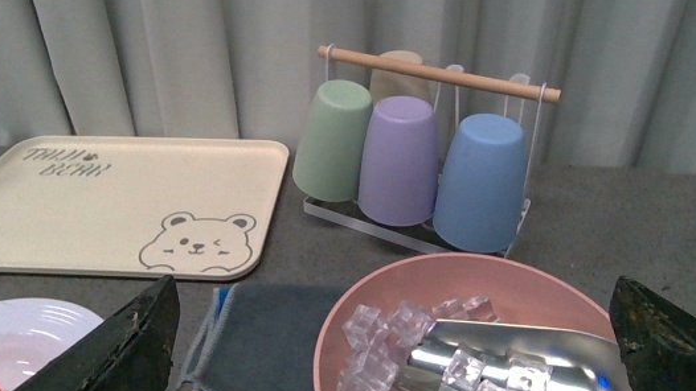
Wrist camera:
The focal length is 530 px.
Q: Relative to the gripper, how far over to the left or right is the plate at pixel column 9, row 337?
A. 280 mm right
B. 280 mm left
A: B
Q: Relative to the gripper, how far over to the left or right is the pink bowl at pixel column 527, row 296?
A. 128 mm right
B. 128 mm left
A: A
Q: How far do you have to raise or lower the gripper, in its own frame, to point straight at the pink bowl?
A. 202 mm up
B. 202 mm down
A: B
Q: What is the vertical displacement of the plate at pixel column 9, row 337 from the gripper axis in the gripper's own frame?
A. 262 mm down
B. 262 mm up
A: A
